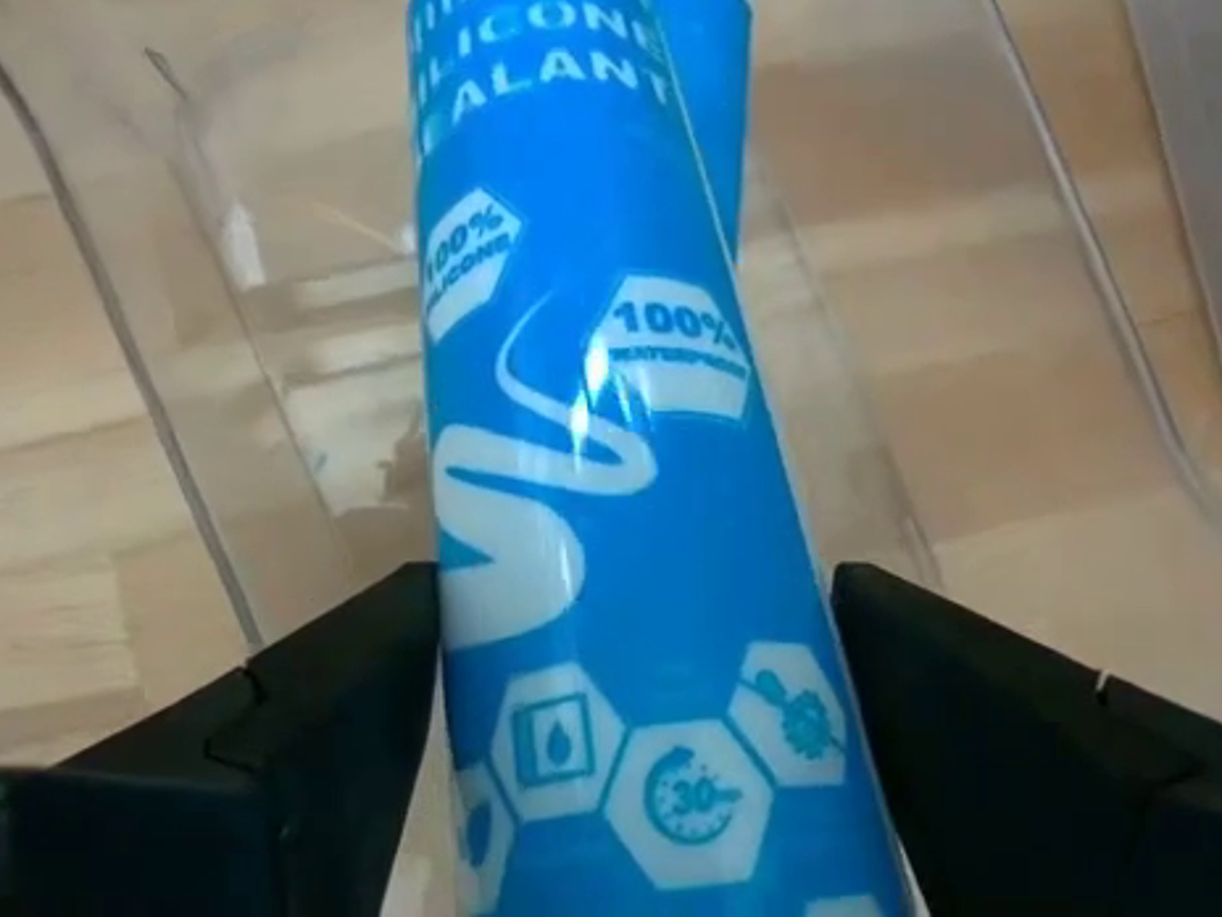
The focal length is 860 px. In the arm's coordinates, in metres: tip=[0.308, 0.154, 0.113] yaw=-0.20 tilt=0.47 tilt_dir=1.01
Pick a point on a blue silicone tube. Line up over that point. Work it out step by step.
Blue silicone tube: pixel (588, 420)
Going straight down, the gripper lands at: (610, 601)
Offset right in the picture: about -0.005 m
Offset up in the picture: about 0.021 m
Picture right, in the arm's axes = (cos(yaw), sin(yaw)) = (cos(-0.20), sin(-0.20)) = (0.980, -0.199)
Picture up, in the arm's axes = (-sin(yaw), cos(yaw)) = (0.199, 0.980)
Move = offset right * picture right + offset up * picture up = -0.005 * (0.980, -0.199) + 0.021 * (0.199, 0.980) = (-0.001, 0.022) m
Goal = tip + move = (0.308, 0.154) + (-0.001, 0.022) = (0.307, 0.176) m
Distance to move = sqrt((-0.001)^2 + 0.022^2) = 0.022 m
Already lined up (within 0.02 m)? 0.022 >= 0.02, so no
